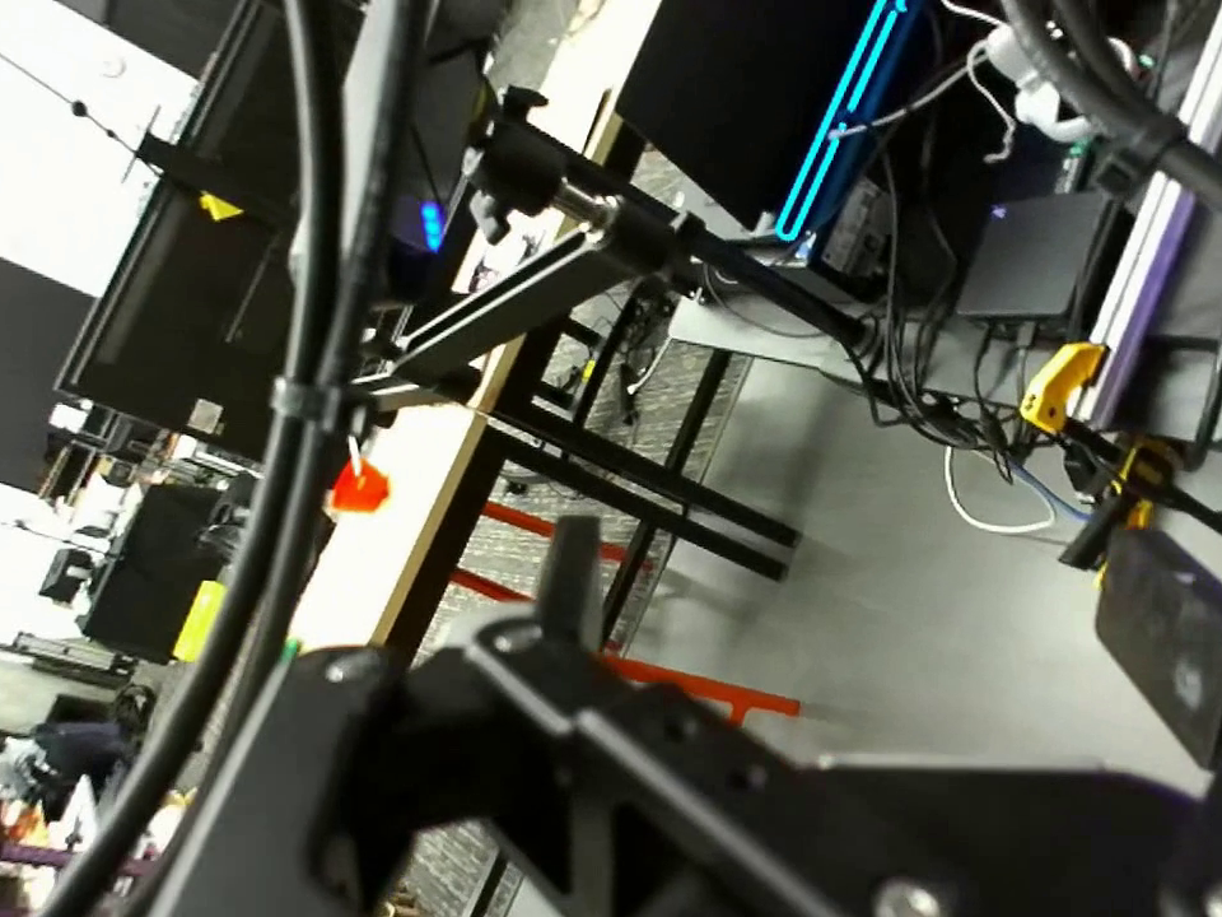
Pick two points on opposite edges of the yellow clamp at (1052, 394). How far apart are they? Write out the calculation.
Actual size: about 7.3 cm
Edges: (1034, 426), (1082, 343)
Size in the image = sqrt((1082 - 1034)^2 + (426 - 343)^2) = 96 px
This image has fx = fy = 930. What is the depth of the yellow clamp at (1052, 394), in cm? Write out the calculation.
Distance from the camera = focal length * actual size / size in the image = 930 * 7.3 / 96 = 70.7 cm
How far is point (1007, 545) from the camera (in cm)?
209.4
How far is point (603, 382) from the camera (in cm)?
395.4
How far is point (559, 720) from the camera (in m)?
0.10
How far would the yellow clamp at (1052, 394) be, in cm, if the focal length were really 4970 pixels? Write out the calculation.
Distance from the camera = focal length * actual size / size in the image = 4970 * 7.3 / 96 = 377.9 cm
